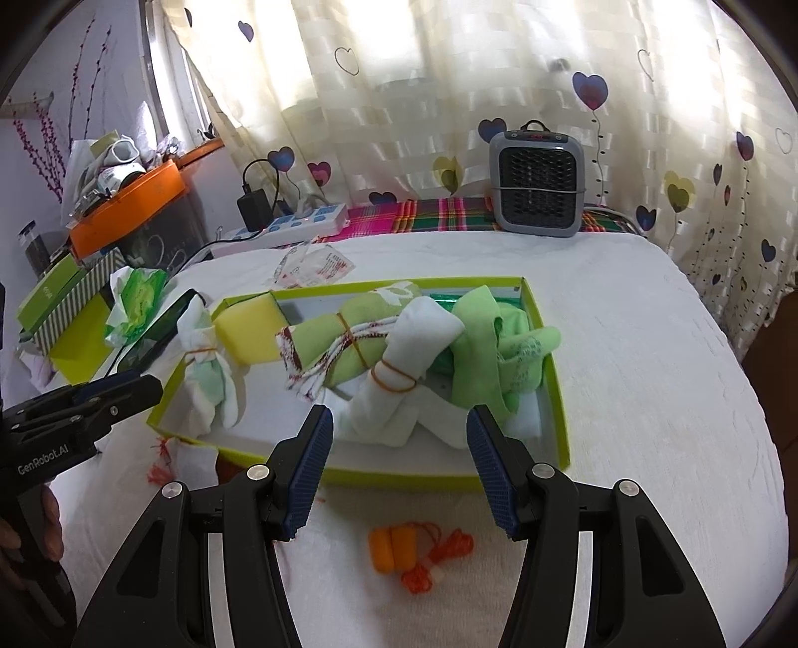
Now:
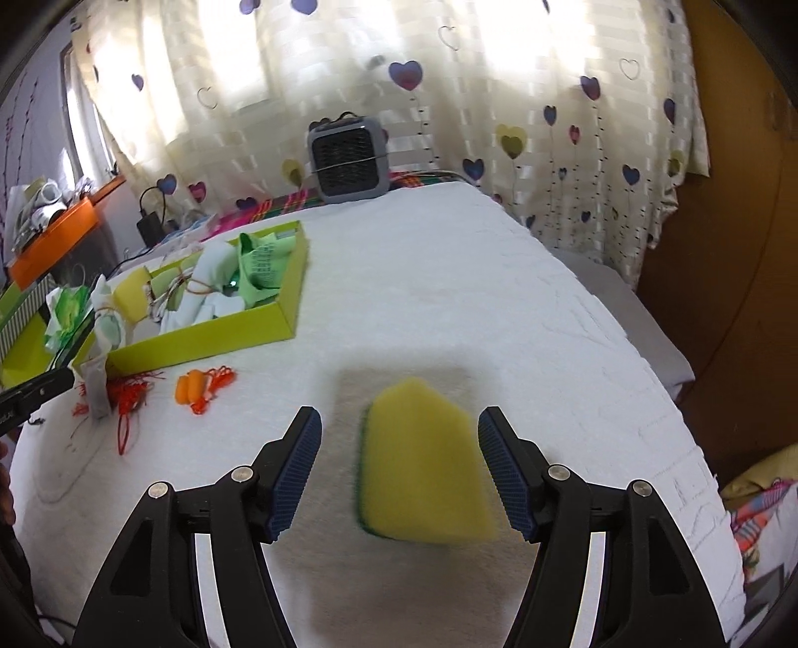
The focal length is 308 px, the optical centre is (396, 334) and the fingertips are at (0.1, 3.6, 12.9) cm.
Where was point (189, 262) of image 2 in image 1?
[358, 311]
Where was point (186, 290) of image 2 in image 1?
[372, 376]
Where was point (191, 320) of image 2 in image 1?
[380, 428]
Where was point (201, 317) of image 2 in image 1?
[398, 424]
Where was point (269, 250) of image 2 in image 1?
[536, 355]
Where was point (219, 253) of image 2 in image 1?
[440, 330]
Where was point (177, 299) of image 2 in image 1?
[338, 370]
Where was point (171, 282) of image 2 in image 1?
[331, 344]
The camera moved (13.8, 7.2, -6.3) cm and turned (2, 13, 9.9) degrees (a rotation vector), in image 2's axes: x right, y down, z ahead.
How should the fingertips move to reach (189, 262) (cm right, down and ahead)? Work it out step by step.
Match in image 1: (358, 311)
Lens distortion: too large to triangulate
Depth ≈ 25.3 cm
Right of the camera ≈ -20.9 cm
Down from the camera ≈ -7.3 cm
Offset = (right, down, depth) - fingertips = (-20.9, -7.3, 25.3) - (0.1, 3.6, 12.9) = (-21.0, -10.9, 12.4) cm
Is that point where the fingertips would close? no
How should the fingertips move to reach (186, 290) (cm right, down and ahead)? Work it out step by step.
Match in image 1: (372, 376)
Lens distortion: too large to triangulate
Depth ≈ 21.8 cm
Right of the camera ≈ -18.1 cm
Down from the camera ≈ -3.8 cm
Offset = (right, down, depth) - fingertips = (-18.1, -3.8, 21.8) - (0.1, 3.6, 12.9) = (-18.2, -7.4, 8.9) cm
Is that point where the fingertips would close? no
